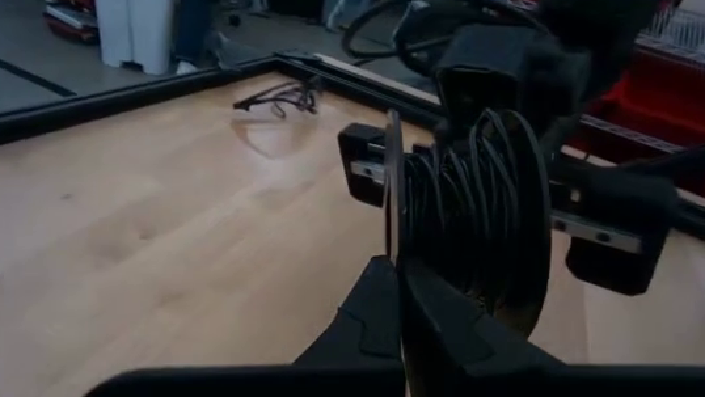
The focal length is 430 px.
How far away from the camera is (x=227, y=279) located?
0.280m

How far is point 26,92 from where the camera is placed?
205.1 cm

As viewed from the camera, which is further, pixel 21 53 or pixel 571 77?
pixel 21 53

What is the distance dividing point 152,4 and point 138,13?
0.109 meters

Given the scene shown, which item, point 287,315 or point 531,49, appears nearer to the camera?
point 531,49

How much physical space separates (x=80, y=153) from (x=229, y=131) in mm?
143

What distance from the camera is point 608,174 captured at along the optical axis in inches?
7.53

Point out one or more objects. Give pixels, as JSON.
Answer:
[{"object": "thin black cord", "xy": [473, 207]}]

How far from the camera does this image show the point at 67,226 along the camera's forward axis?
287 millimetres

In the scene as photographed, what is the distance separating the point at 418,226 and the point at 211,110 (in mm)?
419

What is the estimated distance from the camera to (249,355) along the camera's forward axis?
0.236 metres

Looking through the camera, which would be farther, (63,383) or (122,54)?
(122,54)

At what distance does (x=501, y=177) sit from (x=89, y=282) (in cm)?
24.2

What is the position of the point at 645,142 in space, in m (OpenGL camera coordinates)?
(1.059, 0.204, -1.497)

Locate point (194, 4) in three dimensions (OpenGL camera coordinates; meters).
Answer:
(-0.912, 1.120, -2.469)

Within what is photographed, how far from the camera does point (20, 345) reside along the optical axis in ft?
0.691

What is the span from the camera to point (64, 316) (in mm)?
230

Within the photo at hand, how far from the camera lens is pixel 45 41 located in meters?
2.634
